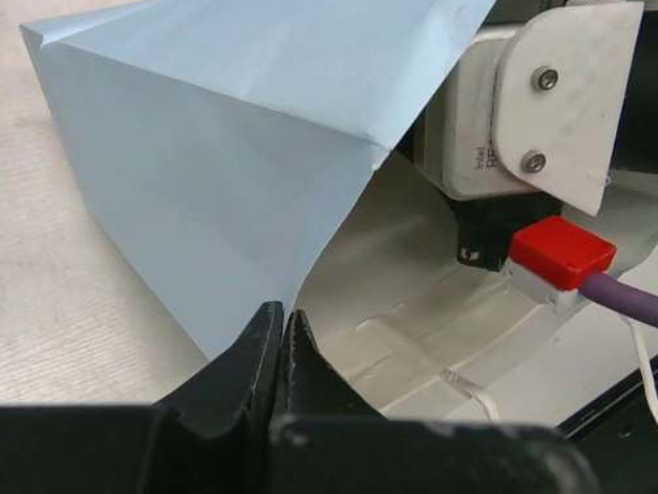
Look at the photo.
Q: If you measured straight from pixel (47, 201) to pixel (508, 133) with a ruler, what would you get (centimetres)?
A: ~30.3 centimetres.
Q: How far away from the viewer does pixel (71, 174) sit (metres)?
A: ~0.339 metres.
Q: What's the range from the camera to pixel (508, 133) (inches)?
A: ~5.0 inches.
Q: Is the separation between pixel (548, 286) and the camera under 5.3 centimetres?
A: No.
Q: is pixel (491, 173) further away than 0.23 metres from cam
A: No.
